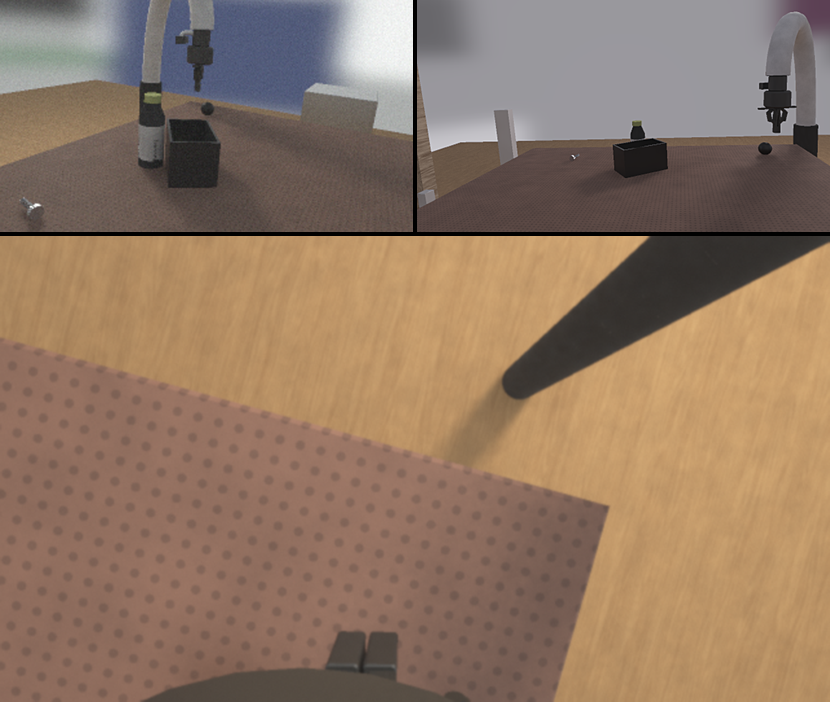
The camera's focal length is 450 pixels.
Tell me how far into the scene the spot at x=267, y=333 sits, measured from the camera. Report lengths in mm.
The camera is 1107 millimeters from the spot at x=267, y=333.
What's the camera depth reading for the spot at x=716, y=438? Report lengths in mm.
I'd say 1123 millimeters.
Tell me the distance from the viewpoint to the spot at x=670, y=648. Report lengths in mm.
It's about 1135 millimeters away.
Is the camera closer to the spot at x=450, y=510 than to the spot at x=686, y=465?
yes
How far off is the spot at x=765, y=699 from whoever took this picture? Report lengths in mm.
1140 millimeters, roughly.
